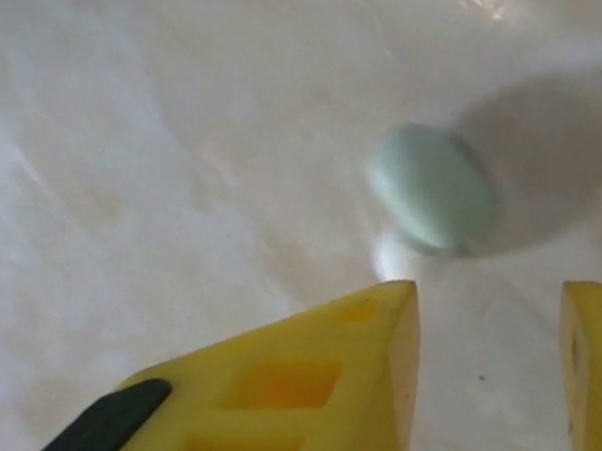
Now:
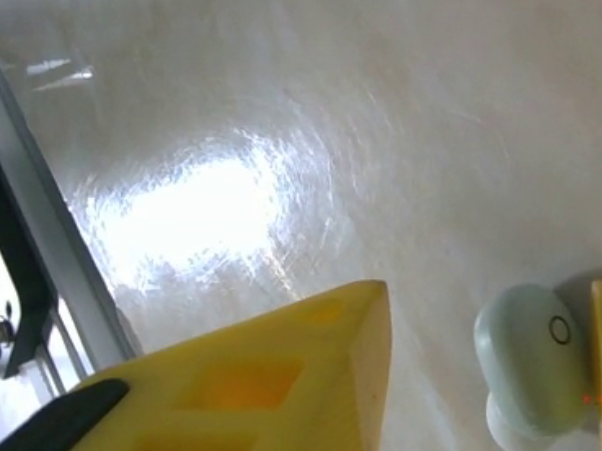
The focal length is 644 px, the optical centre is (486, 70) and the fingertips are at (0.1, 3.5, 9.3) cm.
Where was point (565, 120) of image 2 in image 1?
out of view
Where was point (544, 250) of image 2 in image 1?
[419, 104]
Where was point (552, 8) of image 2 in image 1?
out of view
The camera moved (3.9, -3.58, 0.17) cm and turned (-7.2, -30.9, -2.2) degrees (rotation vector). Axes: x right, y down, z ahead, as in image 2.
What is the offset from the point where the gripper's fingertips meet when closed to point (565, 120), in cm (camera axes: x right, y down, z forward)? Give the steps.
Same point in image 1: out of view, so can't triangulate
Depth by eye ~ 9.7 cm
Right of the camera = (x - centre x) * depth / focal length = (565 - 486) * 9.7 / 644 = 1.2 cm
Down from the camera = (y - centre y) * depth / focal length = (120 - 70) * 9.7 / 644 = 0.8 cm
From the fingertips = (right, down, depth) - fingertips = (1.2, 0.8, 9.7) - (0.1, 3.5, 9.3) = (1.1, -2.7, 0.4) cm
If I closed now, would that point be between the fingertips? no
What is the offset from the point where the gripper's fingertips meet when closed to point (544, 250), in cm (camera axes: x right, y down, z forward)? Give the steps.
Same point in image 1: (419, 104)
Lens distortion: small
Without the rotation = (419, 104) rotated by (7.2, 30.9, 2.2) degrees = (787, 25)
Shift in x = 787 - 544 = 243 px
Pixels from centre = 787 - 486 = 301 px
Depth = (focal length * move right - pixels from centre * move ahead) / shift = (644 * 3.9 - 301 * 0.17) / 243 = (2511.6 - 51.17) / 243 = 2460.43 / 243 = 10.1 cm
Right of the camera = (x - centre x) * depth / focal length = (544 - 486) * 10.1 / 644 = 0.9 cm
Down from the camera = (y - centre y) * depth / focal length = (250 - 70) * 10.1 / 644 = 2.8 cm
From the fingertips = (right, down, depth) - fingertips = (0.9, 2.8, 10.1) - (0.1, 3.5, 9.3) = (0.8, -0.7, 0.8) cm
If I closed now, would that point be between the fingertips? maybe
